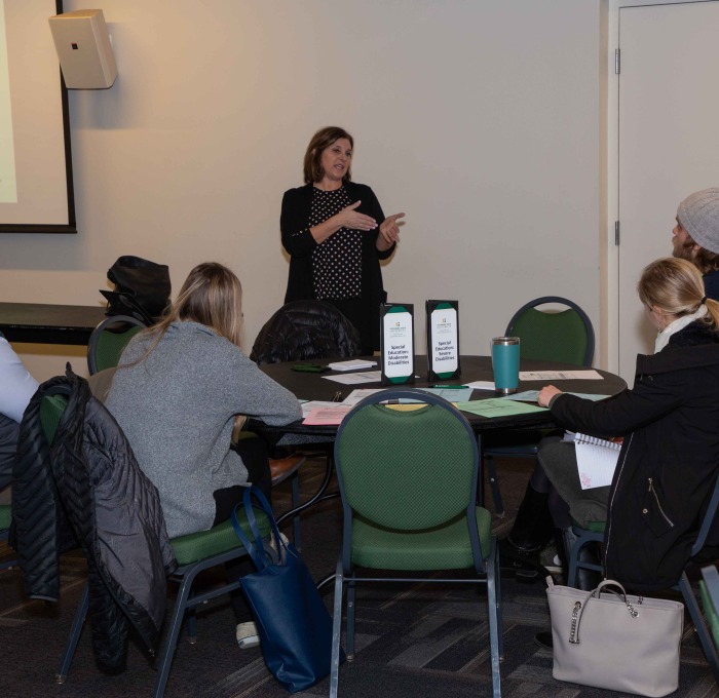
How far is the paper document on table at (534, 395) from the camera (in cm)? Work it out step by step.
Edge pixels: (505, 396), (609, 396)
Real size ≈ 30.6 cm
Apparent size = 609 - 505 = 104 px
Focal length ≈ 1000 px
Depth = focal length · real size / apparent size = 1000 · 30.6 / 104 = 294.2 cm
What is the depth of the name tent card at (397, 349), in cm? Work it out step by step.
Edge pixels: (397, 303), (397, 385)
Real size ≈ 25.5 cm
Apparent size = 385 - 303 = 82 px
Depth = focal length · real size / apparent size = 1000 · 25.5 / 82 = 311.0 cm
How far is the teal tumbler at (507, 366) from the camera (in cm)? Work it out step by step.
Edge pixels: (505, 336), (505, 395)
Real size ≈ 17.7 cm
Apparent size = 395 - 336 = 59 px
Depth = focal length · real size / apparent size = 1000 · 17.7 / 59 = 300.0 cm
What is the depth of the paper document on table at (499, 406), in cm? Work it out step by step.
Edge pixels: (454, 404), (544, 410)
Real size ≈ 25.3 cm
Apparent size = √((544 - 454)² + (410 - 404)²) = 90 px
Depth = focal length · real size / apparent size = 1000 · 25.3 / 90 = 281.1 cm
